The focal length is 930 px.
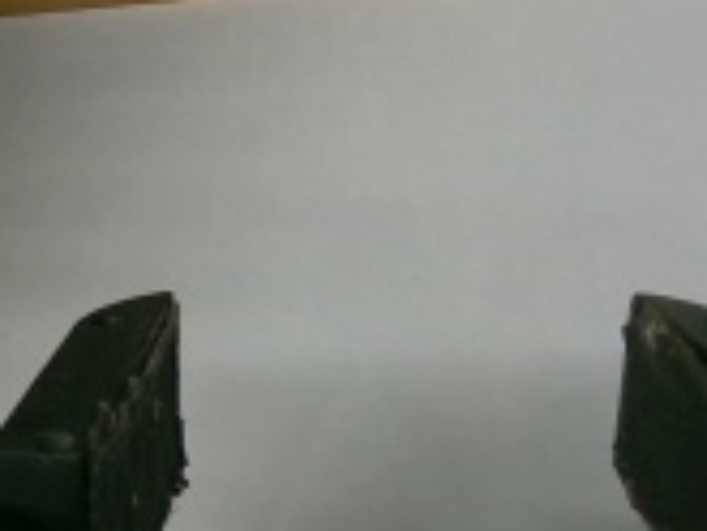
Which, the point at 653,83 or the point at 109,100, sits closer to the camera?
the point at 653,83

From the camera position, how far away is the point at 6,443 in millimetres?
71

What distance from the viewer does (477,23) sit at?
0.602 ft

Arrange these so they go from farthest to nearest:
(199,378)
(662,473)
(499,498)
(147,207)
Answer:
1. (147,207)
2. (199,378)
3. (499,498)
4. (662,473)

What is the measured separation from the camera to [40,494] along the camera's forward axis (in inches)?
2.77

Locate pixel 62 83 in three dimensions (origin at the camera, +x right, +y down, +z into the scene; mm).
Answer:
(-66, -41, 210)

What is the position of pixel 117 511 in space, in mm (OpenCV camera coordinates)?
(-20, 21, 78)

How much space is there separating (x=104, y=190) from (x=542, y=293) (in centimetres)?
9.0

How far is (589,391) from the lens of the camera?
130 millimetres

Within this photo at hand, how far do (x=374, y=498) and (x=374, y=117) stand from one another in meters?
0.076

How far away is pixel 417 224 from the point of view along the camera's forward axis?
157 mm

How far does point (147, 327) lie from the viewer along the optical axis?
9.4 centimetres

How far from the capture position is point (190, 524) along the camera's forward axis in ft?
0.440

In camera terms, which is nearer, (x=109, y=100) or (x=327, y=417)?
(x=327, y=417)

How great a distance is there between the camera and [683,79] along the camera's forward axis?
16.1cm

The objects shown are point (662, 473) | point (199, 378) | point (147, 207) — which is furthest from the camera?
point (147, 207)

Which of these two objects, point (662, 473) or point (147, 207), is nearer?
point (662, 473)

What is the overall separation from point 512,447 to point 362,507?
0.022 meters

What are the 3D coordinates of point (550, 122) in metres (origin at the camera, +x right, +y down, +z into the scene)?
(0.034, -0.025, 0.163)

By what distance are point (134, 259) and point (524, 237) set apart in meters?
0.070

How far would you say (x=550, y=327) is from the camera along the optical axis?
5.45 inches

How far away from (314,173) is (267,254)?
0.75 inches

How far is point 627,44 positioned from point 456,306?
0.061 m
